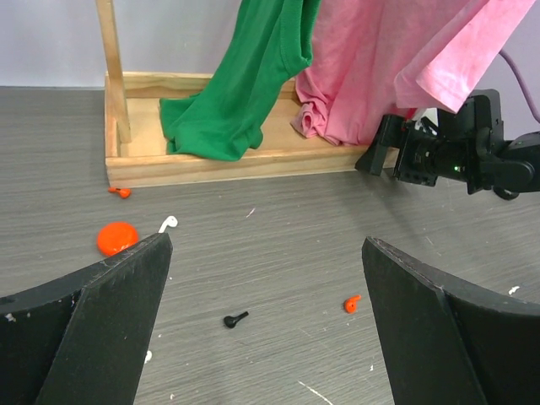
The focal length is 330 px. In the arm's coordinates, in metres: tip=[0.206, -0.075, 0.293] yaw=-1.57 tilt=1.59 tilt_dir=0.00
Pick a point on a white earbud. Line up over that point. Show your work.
White earbud: pixel (171, 221)
Spot straight below the gripper: (213, 384)
Offset right in the image ≈ -0.083 m
Offset up in the image ≈ 0.201 m
Image right, in the arm's axes = (cos(yaw), sin(yaw)) = (cos(-1.57), sin(-1.57)) = (0.001, -1.000)
Image up, in the arm's axes = (-sin(yaw), cos(yaw)) = (1.000, 0.001)
Move = offset right × image right + offset up × image up = -0.083 × (0.001, -1.000) + 0.201 × (1.000, 0.001) = (0.201, 0.083) m
Target = tip + move = (0.206, -0.075) + (0.201, 0.083) = (0.407, 0.008) m
Length of the move = √(0.201² + 0.083²) = 0.217 m
Already lined up (within 0.02 m)? 0.217 ≥ 0.02, so no
